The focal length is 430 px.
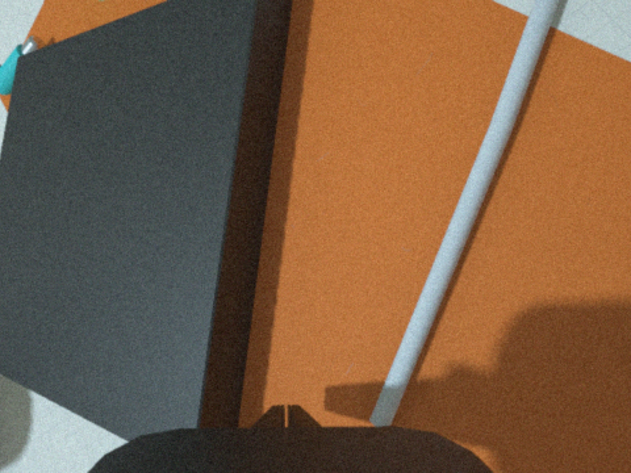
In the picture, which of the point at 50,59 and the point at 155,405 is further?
the point at 50,59

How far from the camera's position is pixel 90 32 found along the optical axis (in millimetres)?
219

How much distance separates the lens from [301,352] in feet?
0.522

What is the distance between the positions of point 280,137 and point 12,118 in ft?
0.626

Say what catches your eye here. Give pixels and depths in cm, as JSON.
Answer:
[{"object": "plug", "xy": [8, 67], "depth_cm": 28.3}, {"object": "box", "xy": [134, 216], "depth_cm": 18.0}]

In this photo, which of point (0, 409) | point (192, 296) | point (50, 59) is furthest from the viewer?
point (0, 409)

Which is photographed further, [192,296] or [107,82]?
[107,82]

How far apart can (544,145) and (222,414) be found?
14.0 cm

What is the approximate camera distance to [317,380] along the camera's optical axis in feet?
0.507

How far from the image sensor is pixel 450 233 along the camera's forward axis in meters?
0.134

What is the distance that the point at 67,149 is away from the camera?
214mm

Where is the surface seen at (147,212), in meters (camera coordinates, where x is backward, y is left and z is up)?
(-0.176, 0.071, 0.010)

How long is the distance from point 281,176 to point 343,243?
40 mm

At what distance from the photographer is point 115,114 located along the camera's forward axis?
7.77 inches

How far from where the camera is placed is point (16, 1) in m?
0.328

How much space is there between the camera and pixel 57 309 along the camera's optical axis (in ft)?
0.655

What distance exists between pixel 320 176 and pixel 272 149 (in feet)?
0.085

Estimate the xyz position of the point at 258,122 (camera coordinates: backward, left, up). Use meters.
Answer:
(-0.167, 0.022, 0.045)
